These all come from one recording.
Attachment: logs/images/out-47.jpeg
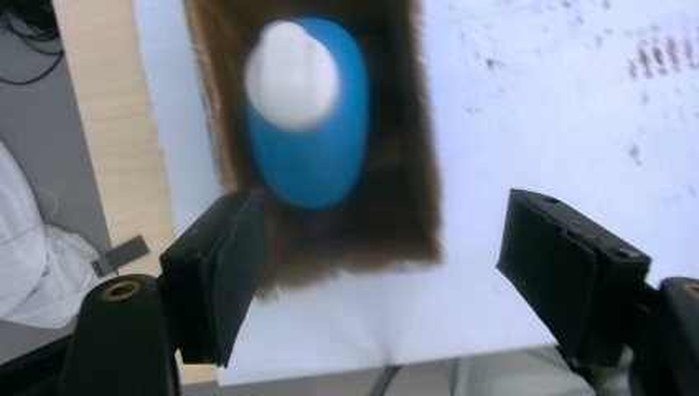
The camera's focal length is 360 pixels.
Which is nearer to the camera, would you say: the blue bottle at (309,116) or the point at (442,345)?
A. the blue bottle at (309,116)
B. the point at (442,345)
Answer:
A.
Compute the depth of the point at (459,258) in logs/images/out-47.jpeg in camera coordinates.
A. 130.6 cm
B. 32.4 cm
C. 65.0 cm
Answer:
B.
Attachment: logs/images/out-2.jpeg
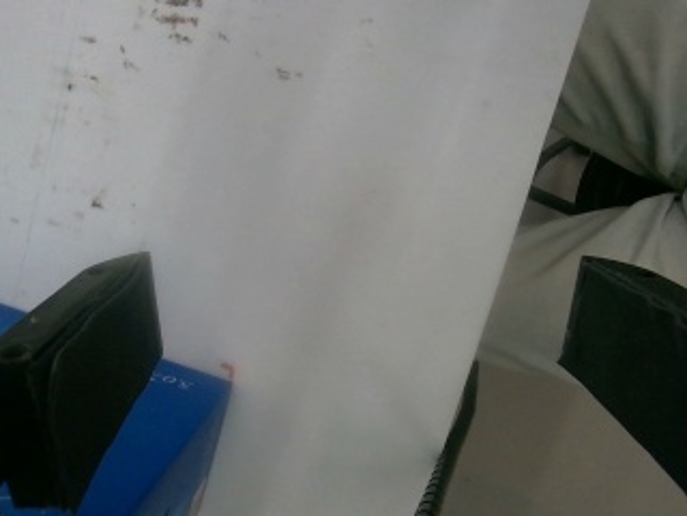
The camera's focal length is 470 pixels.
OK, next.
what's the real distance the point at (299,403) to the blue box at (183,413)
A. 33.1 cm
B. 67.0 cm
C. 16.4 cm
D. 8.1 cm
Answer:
D.
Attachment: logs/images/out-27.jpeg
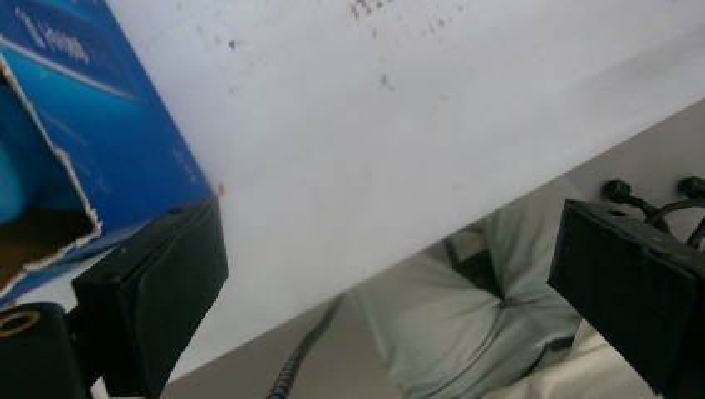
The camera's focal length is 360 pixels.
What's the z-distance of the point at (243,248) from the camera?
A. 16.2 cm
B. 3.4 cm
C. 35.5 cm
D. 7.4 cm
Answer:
C.
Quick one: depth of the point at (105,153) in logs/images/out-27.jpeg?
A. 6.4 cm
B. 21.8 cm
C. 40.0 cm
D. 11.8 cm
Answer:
B.
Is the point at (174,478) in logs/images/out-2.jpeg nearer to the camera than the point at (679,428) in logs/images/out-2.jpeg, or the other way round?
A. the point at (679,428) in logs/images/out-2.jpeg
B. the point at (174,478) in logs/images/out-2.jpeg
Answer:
A.
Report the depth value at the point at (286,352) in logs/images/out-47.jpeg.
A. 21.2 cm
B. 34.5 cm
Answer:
B.
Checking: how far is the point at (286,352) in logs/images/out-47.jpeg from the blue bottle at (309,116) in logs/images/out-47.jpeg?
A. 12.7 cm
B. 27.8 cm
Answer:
B.
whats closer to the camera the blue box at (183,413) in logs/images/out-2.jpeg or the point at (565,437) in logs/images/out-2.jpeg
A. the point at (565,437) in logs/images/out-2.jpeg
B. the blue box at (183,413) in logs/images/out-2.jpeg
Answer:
B.
